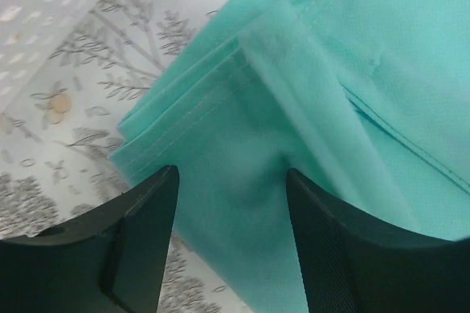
Given the gripper's current pointing direction, how far ahead of the fingertips is the cloth at (343, 70)? A rough figure will do. Tell me briefly.
Still 33 mm.
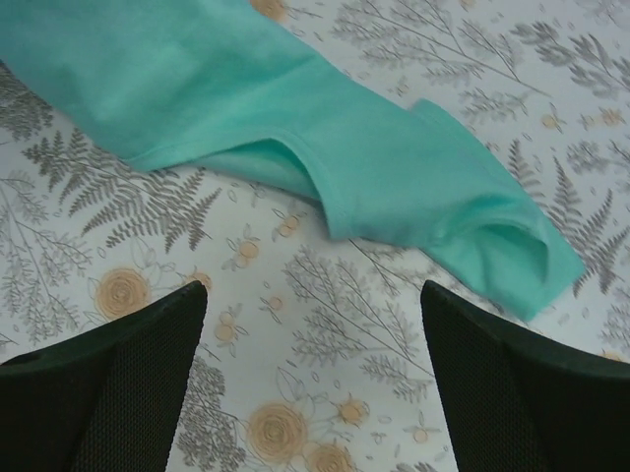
Given the gripper's current pointing direction, how far ahead of the fingertips is the cloth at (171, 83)? A rough figure will do. Tell me briefly.
Still 147 mm.
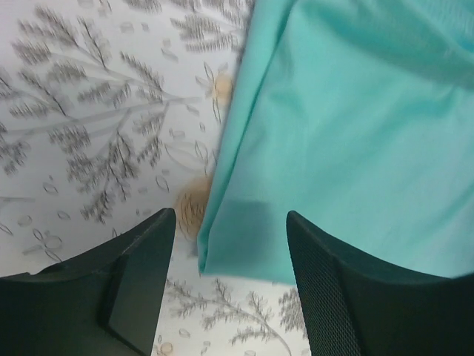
Given the gripper's current pointing direction, how far ahead of the fingertips is the cloth at (349, 133)? A rough figure will do. Tell me briefly.
Still 66 mm.
